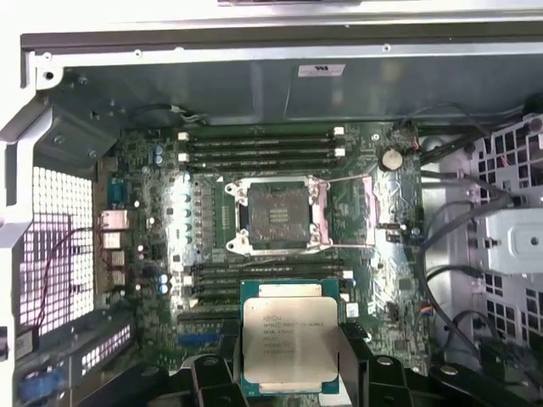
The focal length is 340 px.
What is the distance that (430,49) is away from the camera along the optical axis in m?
0.19

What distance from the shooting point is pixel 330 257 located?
0.33 metres

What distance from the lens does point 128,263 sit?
12.64 inches

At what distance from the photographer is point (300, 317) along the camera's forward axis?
14.6 centimetres

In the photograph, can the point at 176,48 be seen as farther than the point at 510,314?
No

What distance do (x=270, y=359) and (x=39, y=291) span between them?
0.17 m

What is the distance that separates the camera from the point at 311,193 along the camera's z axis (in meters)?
0.33

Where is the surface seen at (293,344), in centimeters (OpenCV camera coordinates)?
(0.9, 6.0, 14.6)

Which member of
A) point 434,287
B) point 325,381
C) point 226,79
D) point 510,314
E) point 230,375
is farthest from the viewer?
point 434,287

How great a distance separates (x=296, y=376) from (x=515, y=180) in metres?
0.27

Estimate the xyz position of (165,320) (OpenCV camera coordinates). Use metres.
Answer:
(-0.103, 0.110, 0.325)

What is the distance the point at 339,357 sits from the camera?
0.14 m

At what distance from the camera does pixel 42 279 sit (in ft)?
0.73

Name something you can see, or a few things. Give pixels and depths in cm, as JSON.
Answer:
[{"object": "motherboard", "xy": [162, 255], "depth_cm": 32.8}, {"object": "cpu", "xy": [290, 343], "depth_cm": 14.6}]

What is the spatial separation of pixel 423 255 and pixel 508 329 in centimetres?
9.8

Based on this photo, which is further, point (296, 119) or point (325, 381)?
point (296, 119)

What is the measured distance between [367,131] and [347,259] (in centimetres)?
12.9

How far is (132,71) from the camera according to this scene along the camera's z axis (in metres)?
0.20
